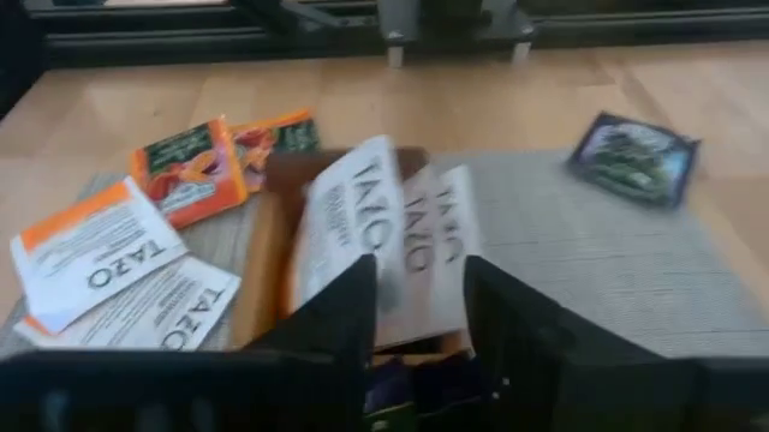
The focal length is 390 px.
(1) gripper has to go right for the dark sachet?
Solution: Yes
(2) Tell me the distance from the viewpoint to the dark sachet. (Unit: meters)
Solution: 0.251
(3) What vertical offset, in the gripper frame, lies between the dark sachet and the gripper's approach axis, in meters? Count down as positive.
Solution: -0.003
